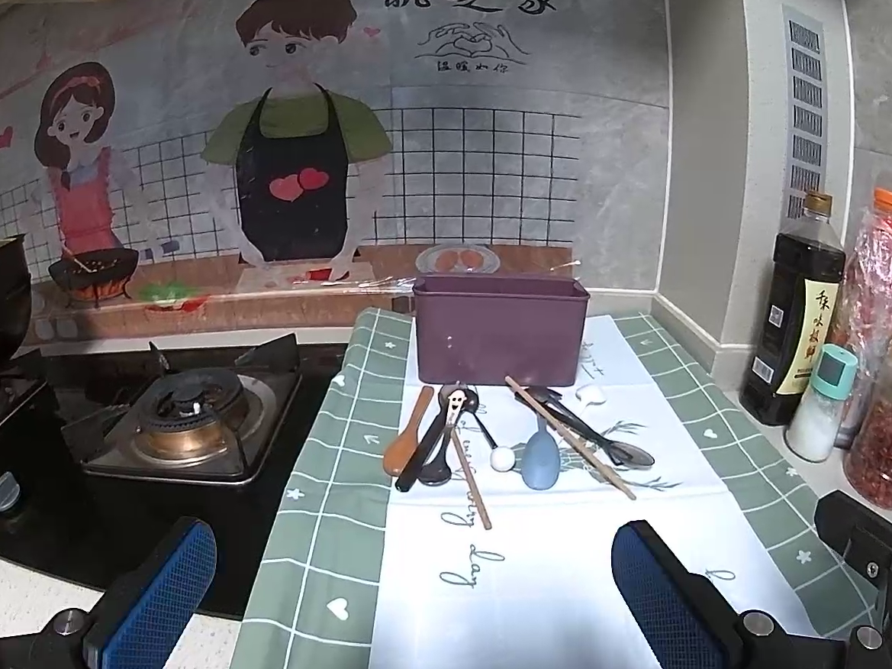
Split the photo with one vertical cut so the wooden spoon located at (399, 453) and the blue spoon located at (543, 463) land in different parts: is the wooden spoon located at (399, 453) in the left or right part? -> left
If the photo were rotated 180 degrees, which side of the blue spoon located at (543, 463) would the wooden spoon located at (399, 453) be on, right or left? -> right
